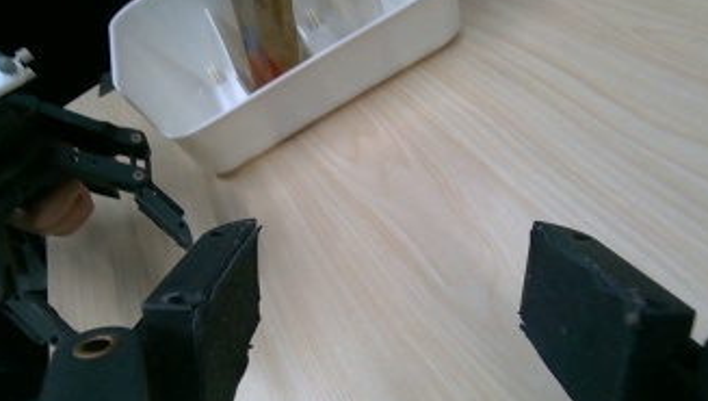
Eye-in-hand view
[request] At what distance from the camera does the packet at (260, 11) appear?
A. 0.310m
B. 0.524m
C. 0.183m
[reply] A. 0.310m
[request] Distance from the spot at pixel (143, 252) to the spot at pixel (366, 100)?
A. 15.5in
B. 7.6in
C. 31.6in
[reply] B. 7.6in
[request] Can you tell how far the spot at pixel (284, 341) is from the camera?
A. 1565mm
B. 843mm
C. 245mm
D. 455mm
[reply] C. 245mm
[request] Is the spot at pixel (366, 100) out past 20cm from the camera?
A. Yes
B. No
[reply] A. Yes
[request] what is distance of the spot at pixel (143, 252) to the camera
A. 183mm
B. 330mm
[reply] B. 330mm
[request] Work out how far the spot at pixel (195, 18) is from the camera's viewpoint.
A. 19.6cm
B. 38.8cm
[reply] B. 38.8cm
